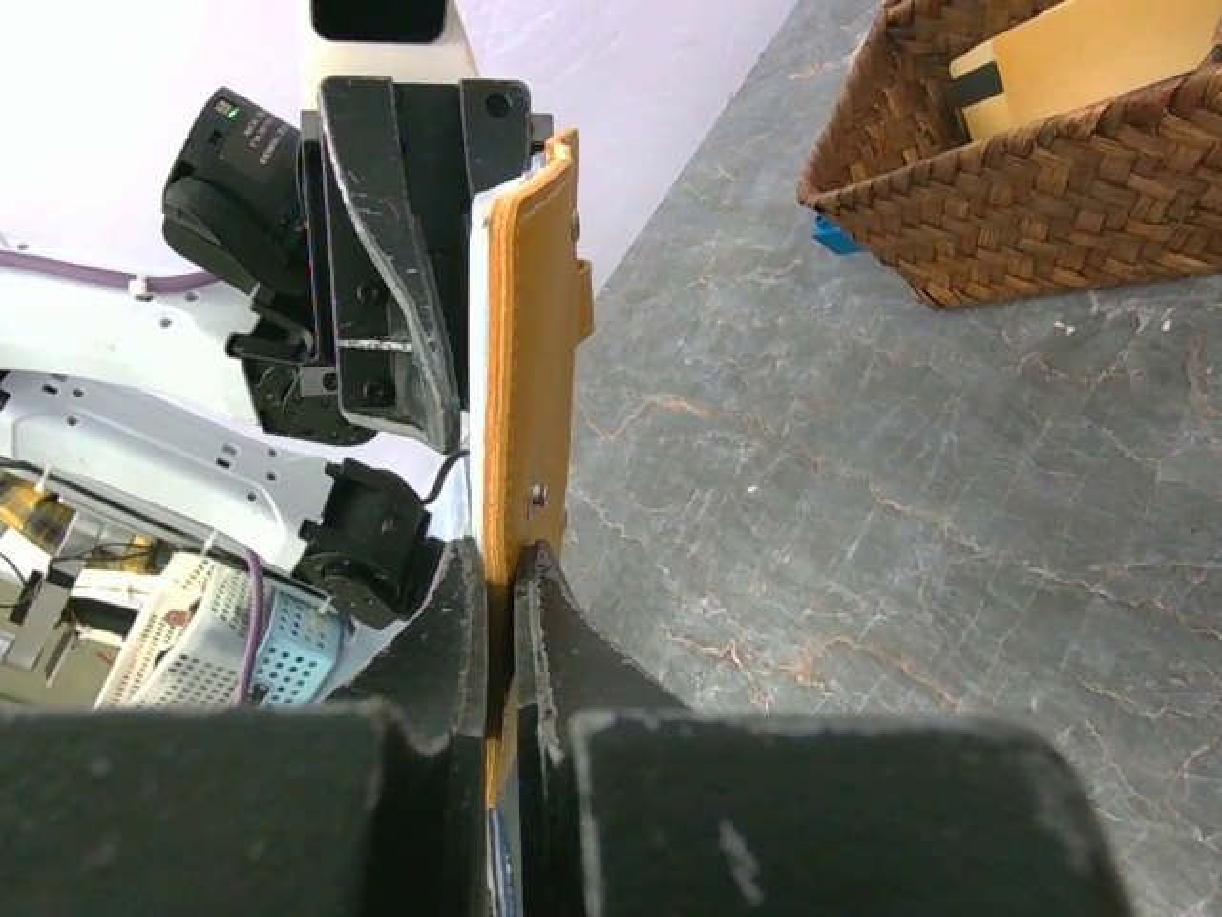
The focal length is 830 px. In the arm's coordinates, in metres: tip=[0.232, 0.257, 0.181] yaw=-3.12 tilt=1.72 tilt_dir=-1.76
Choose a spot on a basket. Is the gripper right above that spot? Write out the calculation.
Basket: at (1158, 186)
Spot straight below the gripper: (1074, 846)
Error right in the picture ≈ 0.126 m
Error up in the picture ≈ 0.113 m
Picture right, in the arm's axes = (cos(yaw), sin(yaw)) = (cos(-3.12), sin(-3.12)) = (-1.000, -0.022)
Picture up, in the arm's axes = (-sin(yaw), cos(yaw)) = (0.022, -1.000)
Move = error right × picture right + error up × picture up = 0.126 × (-1.000, -0.022) + 0.113 × (0.022, -1.000) = (-0.124, -0.116) m
Goal = tip + move = (0.232, 0.257) + (-0.124, -0.116) = (0.108, 0.141) m
Distance to move = √((-0.124)² + (-0.116)²) = 0.170 m
Lined up (within 0.02 m)? 0.170 ≥ 0.02, so no
